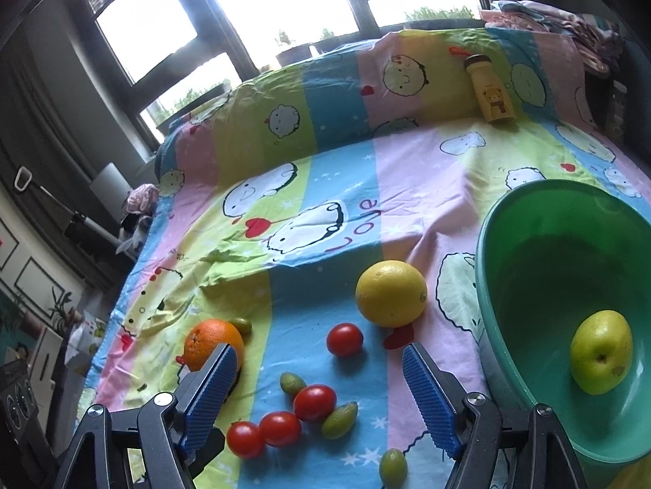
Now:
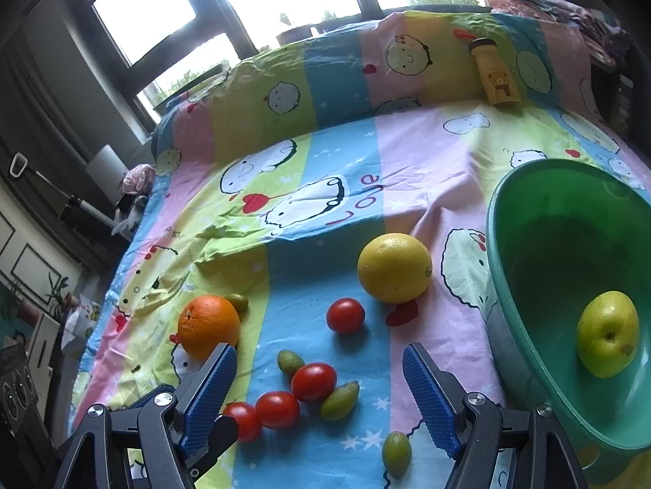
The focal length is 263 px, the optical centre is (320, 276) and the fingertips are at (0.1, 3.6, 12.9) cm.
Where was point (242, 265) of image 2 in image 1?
[245, 289]
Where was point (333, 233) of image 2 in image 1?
[333, 260]
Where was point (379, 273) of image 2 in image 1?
[375, 299]
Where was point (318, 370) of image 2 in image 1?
[319, 391]
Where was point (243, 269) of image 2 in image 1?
[246, 293]
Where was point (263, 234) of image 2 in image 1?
[266, 260]
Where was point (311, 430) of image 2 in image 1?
[312, 447]
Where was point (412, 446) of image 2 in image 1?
[408, 462]
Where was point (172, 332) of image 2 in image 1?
[178, 353]
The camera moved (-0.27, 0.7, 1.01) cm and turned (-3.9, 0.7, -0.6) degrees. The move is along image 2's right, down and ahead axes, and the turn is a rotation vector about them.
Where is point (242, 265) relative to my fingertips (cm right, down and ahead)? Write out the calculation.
Same point in image 1: (245, 289)
Lens distortion: small
Corrected for the turn = (245, 289) rotated by (3.9, -0.7, 0.6) degrees = (242, 270)
Disparity in y = 270 - 265 = 5 px, too small to triangulate
Depth: about 27.1 cm
Right of the camera: about -8.4 cm
Down from the camera: about -1.2 cm
Offset = (right, down, depth) - fingertips = (-8.4, -1.2, 27.1) - (0.1, 3.6, 12.9) = (-8.5, -4.8, 14.2) cm
Would closing now pinch that exact spot? no
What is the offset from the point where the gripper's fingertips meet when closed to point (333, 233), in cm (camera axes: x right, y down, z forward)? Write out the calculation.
Same point in image 1: (333, 260)
Lens distortion: small
Corrected for the turn = (333, 260) rotated by (3.9, -0.7, 0.6) degrees = (330, 242)
Disparity in y = 242 - 233 = 9 px, too small to triangulate
Depth: about 23.9 cm
Right of the camera = (x - centre x) * depth / focal length = (333 - 320) * 23.9 / 263 = 1.2 cm
Down from the camera = (y - centre y) * depth / focal length = (233 - 276) * 23.9 / 263 = -3.9 cm
Offset = (right, down, depth) - fingertips = (1.2, -3.9, 23.9) - (0.1, 3.6, 12.9) = (1.1, -7.5, 11.0) cm
Would closing now pinch that exact spot? no
